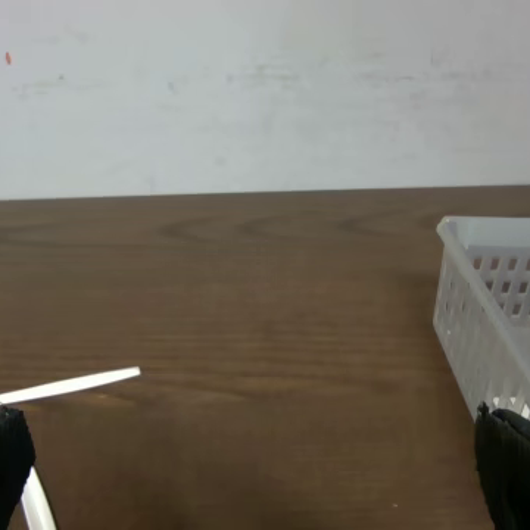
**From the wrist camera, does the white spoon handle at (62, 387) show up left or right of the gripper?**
Left!

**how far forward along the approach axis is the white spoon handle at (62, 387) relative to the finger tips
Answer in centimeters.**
Estimated 18.5 centimeters.

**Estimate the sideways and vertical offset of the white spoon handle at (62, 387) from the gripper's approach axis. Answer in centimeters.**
Move the gripper 12.8 centimeters left and 14.7 centimeters down.

